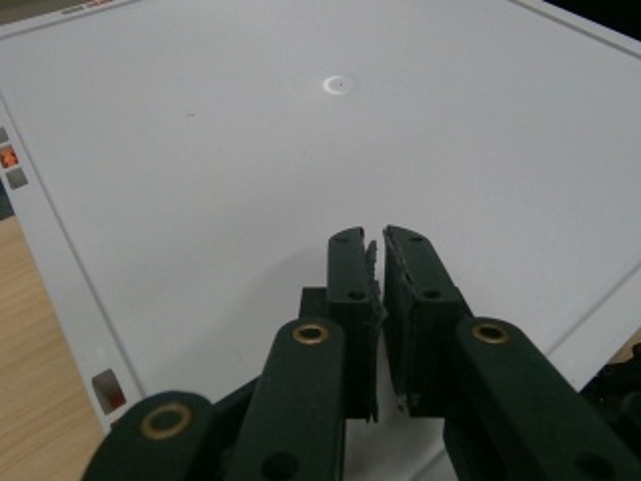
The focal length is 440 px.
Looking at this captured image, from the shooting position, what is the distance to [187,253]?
120mm

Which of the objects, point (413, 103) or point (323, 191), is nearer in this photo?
point (323, 191)

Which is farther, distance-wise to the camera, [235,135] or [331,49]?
[331,49]

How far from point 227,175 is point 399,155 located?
0.187 feet

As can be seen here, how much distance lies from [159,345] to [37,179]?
7.3 centimetres

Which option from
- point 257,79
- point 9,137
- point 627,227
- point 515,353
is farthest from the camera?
point 257,79

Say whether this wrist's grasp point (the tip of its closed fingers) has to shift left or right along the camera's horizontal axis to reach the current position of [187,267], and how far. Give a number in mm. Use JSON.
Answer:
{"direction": "left", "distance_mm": 48}

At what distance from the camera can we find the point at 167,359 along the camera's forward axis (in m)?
0.10

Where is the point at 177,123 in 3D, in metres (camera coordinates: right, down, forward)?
(-0.051, -0.042, 0.156)

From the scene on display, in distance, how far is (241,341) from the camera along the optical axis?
0.10m

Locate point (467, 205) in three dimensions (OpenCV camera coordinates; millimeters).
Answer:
(45, -11, 130)

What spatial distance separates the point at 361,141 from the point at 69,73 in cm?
12.3

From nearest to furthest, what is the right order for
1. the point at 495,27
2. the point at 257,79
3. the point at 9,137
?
the point at 9,137
the point at 257,79
the point at 495,27

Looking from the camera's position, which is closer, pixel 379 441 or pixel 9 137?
pixel 379 441

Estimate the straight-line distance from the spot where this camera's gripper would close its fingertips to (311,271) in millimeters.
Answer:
20

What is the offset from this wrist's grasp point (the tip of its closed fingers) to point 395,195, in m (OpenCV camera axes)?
(0.011, -0.021, 0.019)

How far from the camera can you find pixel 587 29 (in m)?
0.19

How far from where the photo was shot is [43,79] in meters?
0.17

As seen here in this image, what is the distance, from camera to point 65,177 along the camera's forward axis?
13.9 centimetres

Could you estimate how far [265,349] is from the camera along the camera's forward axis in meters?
0.10

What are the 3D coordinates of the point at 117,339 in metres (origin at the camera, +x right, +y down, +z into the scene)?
(-0.048, 0.024, 0.104)

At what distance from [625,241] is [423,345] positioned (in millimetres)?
85

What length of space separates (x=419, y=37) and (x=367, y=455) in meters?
0.18

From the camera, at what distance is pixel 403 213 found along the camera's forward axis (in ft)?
0.38

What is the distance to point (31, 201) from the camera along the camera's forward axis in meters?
0.13

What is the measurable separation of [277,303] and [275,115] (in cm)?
8.3

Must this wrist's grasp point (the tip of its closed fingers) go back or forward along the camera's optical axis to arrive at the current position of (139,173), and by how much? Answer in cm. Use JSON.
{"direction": "forward", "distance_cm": 2.7}
